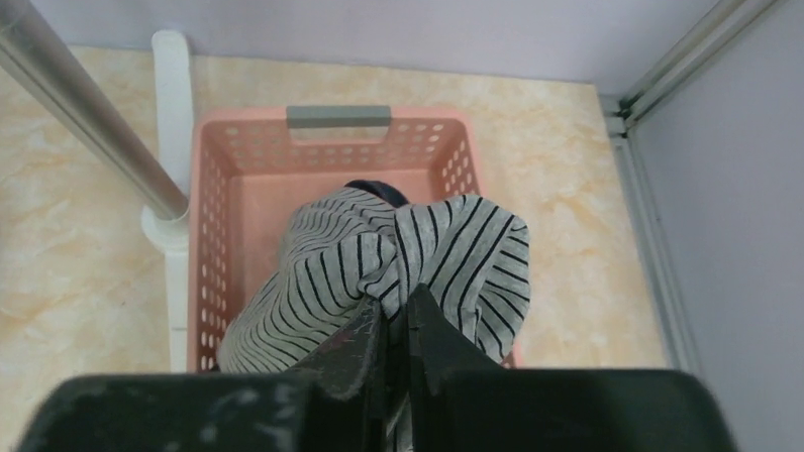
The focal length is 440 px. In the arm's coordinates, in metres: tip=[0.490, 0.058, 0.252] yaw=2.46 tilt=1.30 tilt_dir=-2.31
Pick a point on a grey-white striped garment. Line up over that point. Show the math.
Grey-white striped garment: at (364, 247)
Where the gripper would land: (404, 290)
Offset right in the image ≈ -0.015 m
Offset up in the image ≈ 0.009 m
Image right, in the arm's axes = (cos(yaw), sin(yaw)) = (cos(2.46), sin(2.46)) = (-0.777, 0.630)
Image up, in the arm's axes = (-sin(yaw), cos(yaw)) = (-0.630, -0.777)
Move = offset right × image right + offset up × image up = -0.015 × (-0.777, 0.630) + 0.009 × (-0.630, -0.777) = (0.006, -0.016) m
New position = tip + move = (0.490, 0.058) + (0.006, -0.016) = (0.496, 0.042) m
Length of the move = √(0.006² + (-0.016)²) = 0.017 m
Lined up before the move (within 0.02 m)? 0.017 < 0.02, so yes
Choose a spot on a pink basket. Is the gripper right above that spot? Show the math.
Pink basket: at (263, 172)
Where the gripper would land: (404, 290)
Offset right in the image ≈ -0.092 m
Offset up in the image ≈ 0.163 m
Image right, in the arm's axes = (cos(yaw), sin(yaw)) = (cos(2.46), sin(2.46)) = (-0.777, 0.630)
Image up, in the arm's axes = (-sin(yaw), cos(yaw)) = (-0.630, -0.777)
Move = offset right × image right + offset up × image up = -0.092 × (-0.777, 0.630) + 0.163 × (-0.630, -0.777) = (-0.031, -0.185) m
New position = tip + move = (0.490, 0.058) + (-0.031, -0.185) = (0.459, -0.127) m
Length of the move = √((-0.031)² + (-0.185)²) = 0.188 m
Lined up (within 0.02 m)? 0.188 ≥ 0.02, so no
